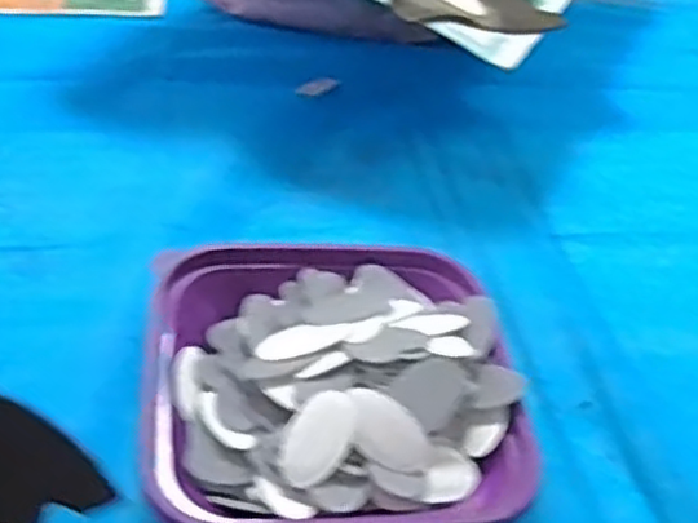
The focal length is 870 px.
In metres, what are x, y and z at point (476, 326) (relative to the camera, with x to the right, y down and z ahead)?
(0.068, 0.035, 0.467)

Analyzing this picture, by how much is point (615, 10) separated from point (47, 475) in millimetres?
725

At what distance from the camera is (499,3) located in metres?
0.611

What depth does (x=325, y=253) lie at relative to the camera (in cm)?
50.1

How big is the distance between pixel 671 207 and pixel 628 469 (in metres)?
0.245

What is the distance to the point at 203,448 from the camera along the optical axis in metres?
0.408

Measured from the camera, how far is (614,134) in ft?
2.257

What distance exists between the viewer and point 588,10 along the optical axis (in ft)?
2.790

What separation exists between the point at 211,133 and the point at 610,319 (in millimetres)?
305

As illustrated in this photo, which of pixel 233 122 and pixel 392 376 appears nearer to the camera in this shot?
pixel 392 376

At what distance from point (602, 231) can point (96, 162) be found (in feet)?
1.155

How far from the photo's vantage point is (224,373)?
453 millimetres

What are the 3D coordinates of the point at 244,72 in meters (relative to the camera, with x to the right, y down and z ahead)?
(-0.084, -0.152, 0.700)

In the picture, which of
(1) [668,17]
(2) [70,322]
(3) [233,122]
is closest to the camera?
(2) [70,322]

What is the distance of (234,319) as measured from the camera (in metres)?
0.473

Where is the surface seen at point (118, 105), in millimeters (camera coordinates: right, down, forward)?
(-172, -117, 652)

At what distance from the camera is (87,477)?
343mm

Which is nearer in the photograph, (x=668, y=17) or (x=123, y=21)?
(x=123, y=21)

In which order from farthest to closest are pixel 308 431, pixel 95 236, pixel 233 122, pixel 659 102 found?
pixel 659 102
pixel 233 122
pixel 95 236
pixel 308 431

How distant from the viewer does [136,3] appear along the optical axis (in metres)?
0.787

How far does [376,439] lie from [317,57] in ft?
1.360

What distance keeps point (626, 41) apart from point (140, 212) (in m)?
0.500

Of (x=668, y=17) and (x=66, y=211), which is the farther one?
(x=668, y=17)
